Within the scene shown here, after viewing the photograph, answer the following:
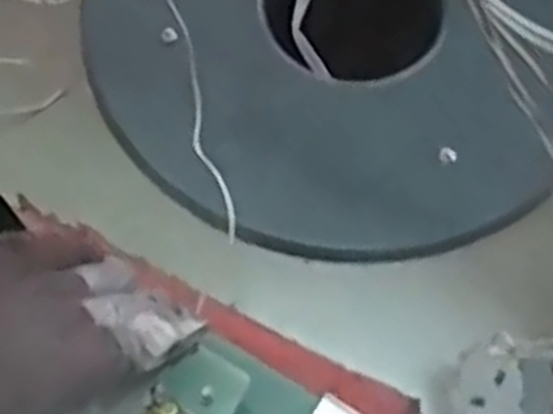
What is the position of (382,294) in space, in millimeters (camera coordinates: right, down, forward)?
(60, 49, 553)

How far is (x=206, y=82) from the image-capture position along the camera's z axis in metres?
0.55

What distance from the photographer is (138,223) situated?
1.879 ft

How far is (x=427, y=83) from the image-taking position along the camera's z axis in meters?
0.56

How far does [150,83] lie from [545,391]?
10.96 inches

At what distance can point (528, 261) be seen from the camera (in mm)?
533

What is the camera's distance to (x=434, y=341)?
542mm

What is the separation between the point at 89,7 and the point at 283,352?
0.732 feet

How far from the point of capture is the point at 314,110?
1.840 ft

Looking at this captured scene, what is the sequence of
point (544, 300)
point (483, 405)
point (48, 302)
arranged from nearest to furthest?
point (48, 302)
point (483, 405)
point (544, 300)

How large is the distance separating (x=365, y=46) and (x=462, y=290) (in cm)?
20.3

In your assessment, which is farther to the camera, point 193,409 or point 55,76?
point 55,76

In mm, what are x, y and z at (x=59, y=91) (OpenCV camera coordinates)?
(-124, -66, 563)

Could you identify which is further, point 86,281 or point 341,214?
point 341,214

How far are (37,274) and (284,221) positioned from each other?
15.7 centimetres

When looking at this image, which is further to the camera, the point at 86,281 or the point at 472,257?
the point at 472,257

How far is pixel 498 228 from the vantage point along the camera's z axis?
541 mm

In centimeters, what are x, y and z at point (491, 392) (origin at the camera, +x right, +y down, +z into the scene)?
(9.8, 8.5, 45.1)

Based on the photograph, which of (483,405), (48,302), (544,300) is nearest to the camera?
(48,302)

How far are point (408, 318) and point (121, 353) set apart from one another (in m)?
0.20

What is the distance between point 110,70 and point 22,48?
0.05 metres

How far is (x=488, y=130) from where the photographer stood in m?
0.54

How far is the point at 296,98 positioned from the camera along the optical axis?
561 millimetres
